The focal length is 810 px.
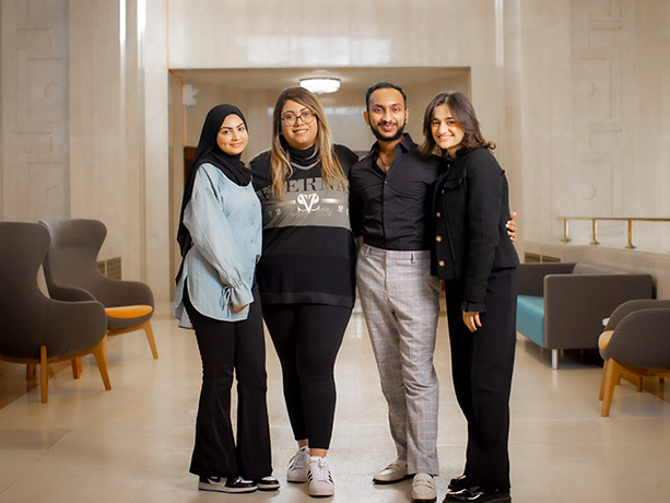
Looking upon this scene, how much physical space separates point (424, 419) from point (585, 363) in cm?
322

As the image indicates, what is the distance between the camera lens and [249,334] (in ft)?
10.2

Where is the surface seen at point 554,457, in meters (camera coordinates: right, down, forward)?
(0.98, 0.92, 3.57)

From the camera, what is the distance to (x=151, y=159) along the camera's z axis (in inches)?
424

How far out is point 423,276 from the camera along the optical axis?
9.81 ft

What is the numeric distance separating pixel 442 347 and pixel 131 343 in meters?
2.68

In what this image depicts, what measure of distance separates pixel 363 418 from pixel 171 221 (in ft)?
24.6

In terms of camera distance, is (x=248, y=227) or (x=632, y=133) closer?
(x=248, y=227)

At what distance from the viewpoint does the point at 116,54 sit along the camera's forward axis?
9.39m

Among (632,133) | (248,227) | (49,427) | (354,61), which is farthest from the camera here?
(354,61)

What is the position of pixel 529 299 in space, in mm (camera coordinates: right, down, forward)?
(1603, 392, 6588)

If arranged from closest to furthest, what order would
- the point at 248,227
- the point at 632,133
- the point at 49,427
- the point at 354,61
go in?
the point at 248,227 → the point at 49,427 → the point at 632,133 → the point at 354,61

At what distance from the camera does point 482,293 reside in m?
2.81

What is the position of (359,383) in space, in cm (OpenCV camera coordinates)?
(16, 87, 531)

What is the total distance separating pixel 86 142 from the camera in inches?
371

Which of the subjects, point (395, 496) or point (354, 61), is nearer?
point (395, 496)

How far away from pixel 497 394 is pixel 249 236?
3.53ft

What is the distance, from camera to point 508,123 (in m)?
9.83

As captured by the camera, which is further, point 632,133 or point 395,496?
point 632,133

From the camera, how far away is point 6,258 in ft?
15.6

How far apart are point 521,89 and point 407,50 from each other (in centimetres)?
199

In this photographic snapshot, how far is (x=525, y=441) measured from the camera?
3.85 m

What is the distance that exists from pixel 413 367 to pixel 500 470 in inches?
19.0
